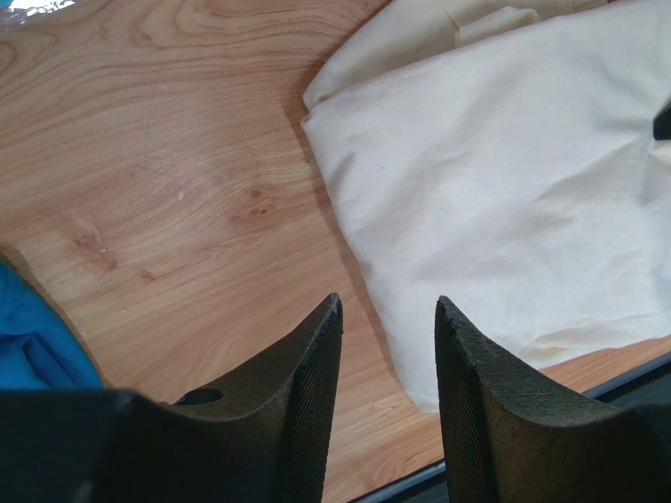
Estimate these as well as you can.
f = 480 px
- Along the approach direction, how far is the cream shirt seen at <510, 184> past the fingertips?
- 0.121 meters
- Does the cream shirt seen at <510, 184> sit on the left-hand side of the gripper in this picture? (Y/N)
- N
